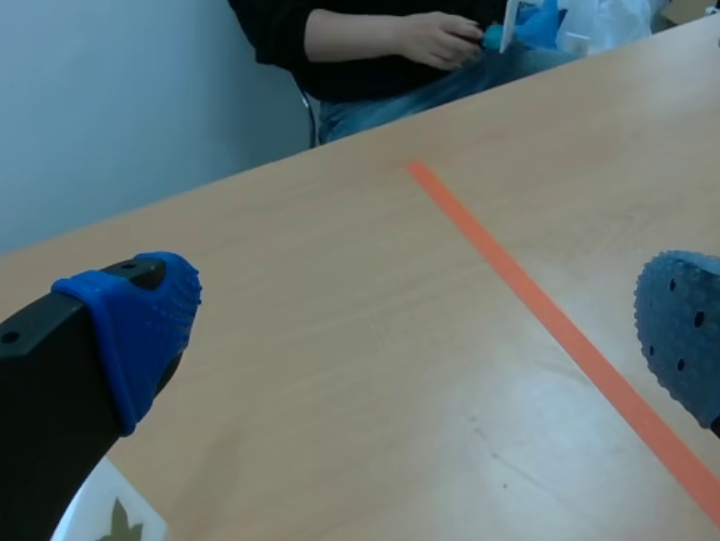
the surface at column 479, row 334 or the surface at column 113, row 190 farther away = The surface at column 113, row 190.
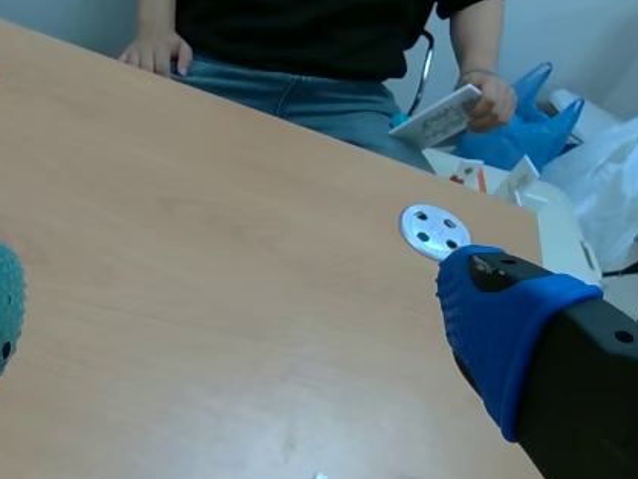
the surface at column 291, row 314 or the white round disc near column 433, row 227 farther away = The white round disc near column 433, row 227.
